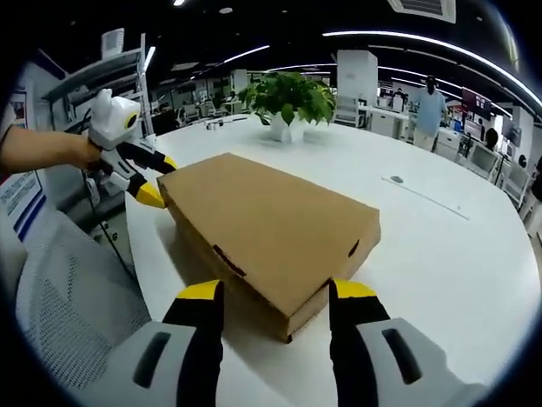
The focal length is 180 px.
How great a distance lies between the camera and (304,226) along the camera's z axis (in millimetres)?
149

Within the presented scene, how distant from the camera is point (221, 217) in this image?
167 millimetres

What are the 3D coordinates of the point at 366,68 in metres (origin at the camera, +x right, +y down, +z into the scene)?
(2.780, -3.949, 3.698)

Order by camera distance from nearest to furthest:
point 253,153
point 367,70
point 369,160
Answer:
point 369,160
point 253,153
point 367,70

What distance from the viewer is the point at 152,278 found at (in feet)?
0.717

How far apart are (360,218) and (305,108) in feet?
1.829

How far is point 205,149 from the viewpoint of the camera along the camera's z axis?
72.3cm

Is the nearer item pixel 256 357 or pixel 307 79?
pixel 256 357

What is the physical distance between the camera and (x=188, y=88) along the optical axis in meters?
5.195

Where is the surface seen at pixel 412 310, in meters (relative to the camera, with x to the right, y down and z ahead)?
(0.178, 0.137, 0.150)

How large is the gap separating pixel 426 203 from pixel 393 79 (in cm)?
683.3

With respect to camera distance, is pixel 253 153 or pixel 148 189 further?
pixel 253 153

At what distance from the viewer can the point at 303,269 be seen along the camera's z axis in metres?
0.115

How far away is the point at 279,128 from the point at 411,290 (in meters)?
0.680

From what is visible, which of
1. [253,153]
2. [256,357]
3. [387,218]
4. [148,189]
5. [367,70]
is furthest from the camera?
[367,70]

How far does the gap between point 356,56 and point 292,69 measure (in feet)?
7.788

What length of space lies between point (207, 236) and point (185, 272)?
0.438 feet

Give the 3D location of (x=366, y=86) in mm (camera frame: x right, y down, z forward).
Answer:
(2810, -3446, 4032)

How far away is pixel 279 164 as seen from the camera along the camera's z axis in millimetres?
522

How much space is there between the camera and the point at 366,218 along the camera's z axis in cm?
15.2

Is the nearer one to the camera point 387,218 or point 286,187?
point 286,187

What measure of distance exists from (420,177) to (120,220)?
8.248 feet

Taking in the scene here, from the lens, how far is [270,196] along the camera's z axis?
189 millimetres
